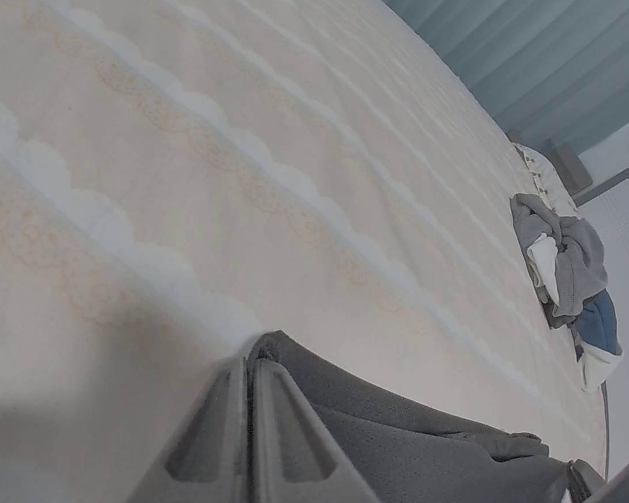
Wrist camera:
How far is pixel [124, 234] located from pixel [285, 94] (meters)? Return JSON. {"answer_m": 0.137}
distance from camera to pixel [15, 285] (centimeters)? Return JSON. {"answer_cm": 5.7}
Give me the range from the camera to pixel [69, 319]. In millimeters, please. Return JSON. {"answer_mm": 65}
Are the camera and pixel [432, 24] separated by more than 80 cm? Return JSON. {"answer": true}
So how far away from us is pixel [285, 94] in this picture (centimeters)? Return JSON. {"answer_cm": 17.3}
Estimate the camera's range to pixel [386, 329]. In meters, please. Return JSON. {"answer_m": 0.153}
